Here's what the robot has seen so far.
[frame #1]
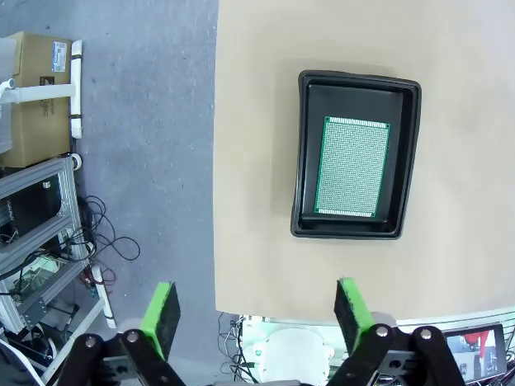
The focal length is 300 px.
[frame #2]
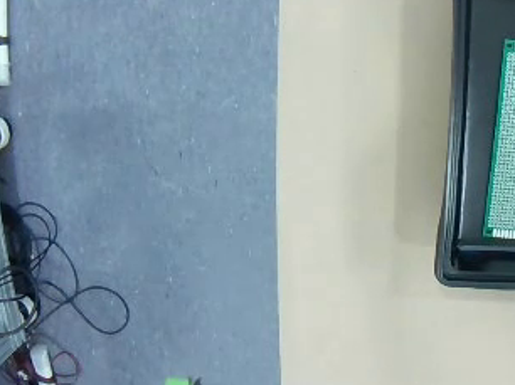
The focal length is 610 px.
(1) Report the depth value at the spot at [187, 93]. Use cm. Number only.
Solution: 131.4
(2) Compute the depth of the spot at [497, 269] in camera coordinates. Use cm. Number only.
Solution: 33.2
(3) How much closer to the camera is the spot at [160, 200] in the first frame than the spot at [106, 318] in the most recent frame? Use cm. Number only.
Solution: 22.7
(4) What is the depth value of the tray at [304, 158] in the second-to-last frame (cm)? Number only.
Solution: 32.6
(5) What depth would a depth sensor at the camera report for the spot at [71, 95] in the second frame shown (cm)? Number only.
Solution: 139.9
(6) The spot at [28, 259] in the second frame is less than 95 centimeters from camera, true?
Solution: nope
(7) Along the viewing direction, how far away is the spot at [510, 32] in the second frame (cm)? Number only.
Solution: 30.8
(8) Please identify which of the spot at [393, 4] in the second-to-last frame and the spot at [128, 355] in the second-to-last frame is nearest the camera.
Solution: spot at [128, 355] in the second-to-last frame
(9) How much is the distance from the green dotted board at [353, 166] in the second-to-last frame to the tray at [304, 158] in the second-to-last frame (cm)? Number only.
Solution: 6.7
